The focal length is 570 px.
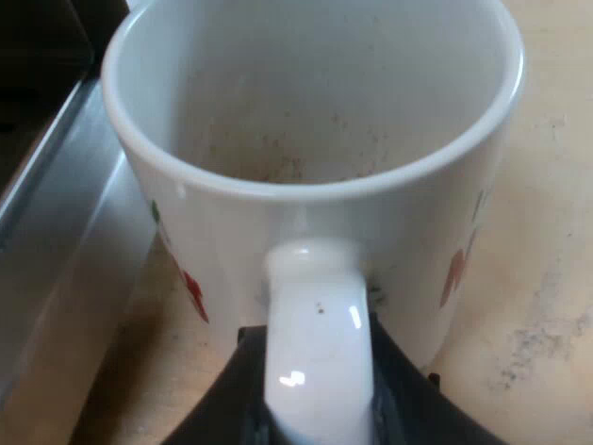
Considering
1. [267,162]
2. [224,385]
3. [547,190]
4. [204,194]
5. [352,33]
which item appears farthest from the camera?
[547,190]

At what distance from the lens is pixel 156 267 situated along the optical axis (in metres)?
0.21

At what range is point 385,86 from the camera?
157 millimetres

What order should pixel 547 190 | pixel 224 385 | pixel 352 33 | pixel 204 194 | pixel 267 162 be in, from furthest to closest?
pixel 547 190 → pixel 267 162 → pixel 352 33 → pixel 204 194 → pixel 224 385

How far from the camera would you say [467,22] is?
130 mm

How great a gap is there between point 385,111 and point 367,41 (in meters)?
0.02

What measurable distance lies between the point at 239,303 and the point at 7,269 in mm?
73

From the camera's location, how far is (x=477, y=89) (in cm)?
13.1

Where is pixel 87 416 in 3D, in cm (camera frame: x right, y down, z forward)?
(-6.6, 6.1, 18.4)

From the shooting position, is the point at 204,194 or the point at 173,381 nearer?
the point at 204,194

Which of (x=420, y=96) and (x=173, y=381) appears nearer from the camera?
(x=420, y=96)

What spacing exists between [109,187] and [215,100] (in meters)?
0.04

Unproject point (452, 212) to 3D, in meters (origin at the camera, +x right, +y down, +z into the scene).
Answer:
(0.031, -0.002, 0.115)

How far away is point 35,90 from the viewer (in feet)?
0.64

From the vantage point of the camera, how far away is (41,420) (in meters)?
0.15

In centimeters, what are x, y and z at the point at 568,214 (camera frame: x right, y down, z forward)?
(9.6, -0.3, 20.3)

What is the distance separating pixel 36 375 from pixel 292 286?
8.8 cm

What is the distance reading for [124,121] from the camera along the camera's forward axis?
0.12m

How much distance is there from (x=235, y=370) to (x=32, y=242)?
10.3 cm

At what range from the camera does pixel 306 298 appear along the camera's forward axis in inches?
3.67

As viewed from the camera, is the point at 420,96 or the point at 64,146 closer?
the point at 420,96

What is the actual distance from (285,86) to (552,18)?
168mm

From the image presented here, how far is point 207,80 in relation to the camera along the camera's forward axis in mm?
154
